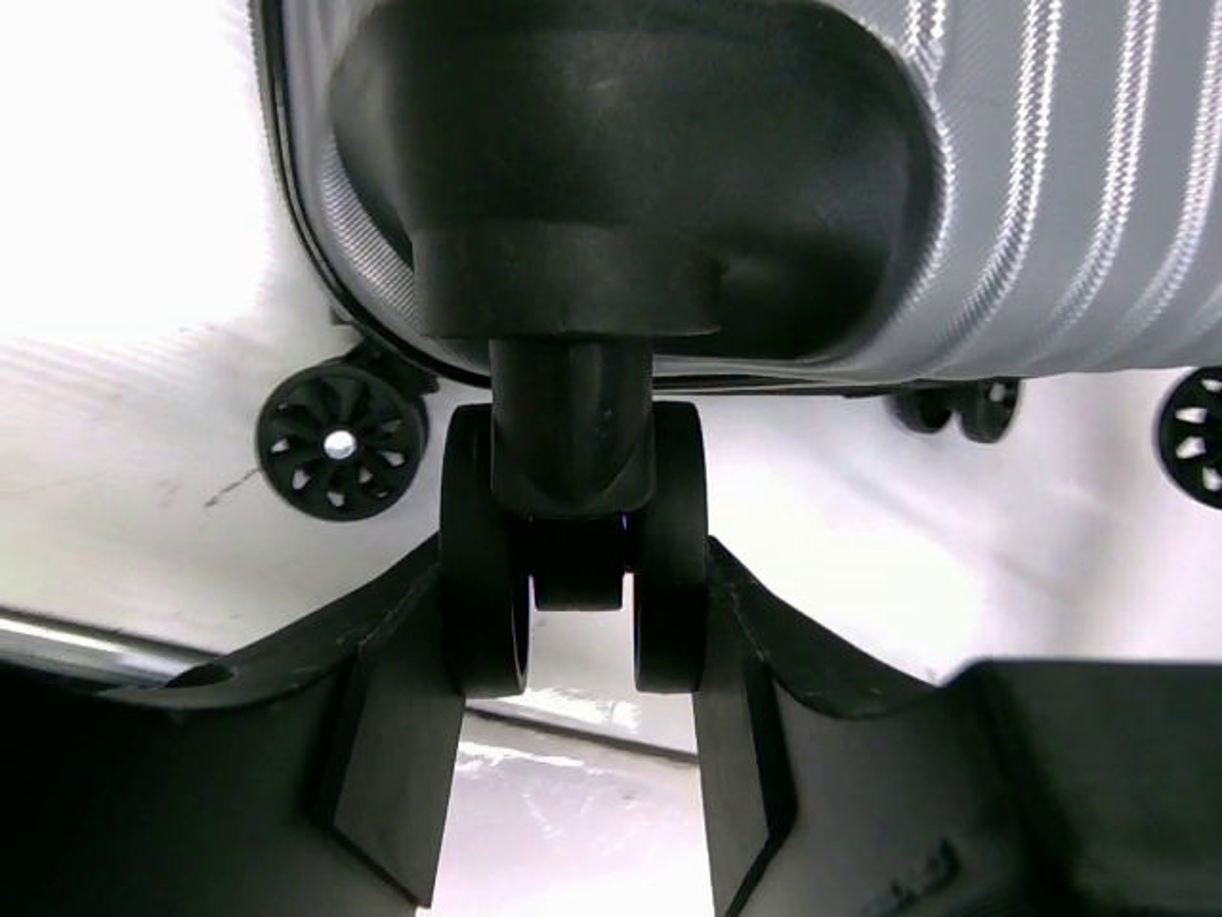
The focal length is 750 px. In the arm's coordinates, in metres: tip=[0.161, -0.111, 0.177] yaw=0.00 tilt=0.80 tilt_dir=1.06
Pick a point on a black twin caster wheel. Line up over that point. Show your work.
Black twin caster wheel: pixel (573, 545)
Where the gripper would land: (578, 541)
Error right in the picture ≈ -0.012 m
Error up in the picture ≈ 0.008 m
Picture right, in the arm's axes = (cos(yaw), sin(yaw)) = (cos(0.00), sin(0.00)) = (1.000, 0.000)
Picture up, in the arm's axes = (-sin(yaw), cos(yaw)) = (0.000, 1.000)
Move = error right × picture right + error up × picture up = -0.012 × (1.000, 0.000) + 0.008 × (0.000, 1.000) = (-0.012, 0.008) m
Target = tip + move = (0.161, -0.111) + (-0.012, 0.008) = (0.149, -0.103) m
Length of the move = √((-0.012)² + 0.008²) = 0.014 m
Lined up before moving (within 0.02 m)? 0.014 < 0.02, so yes
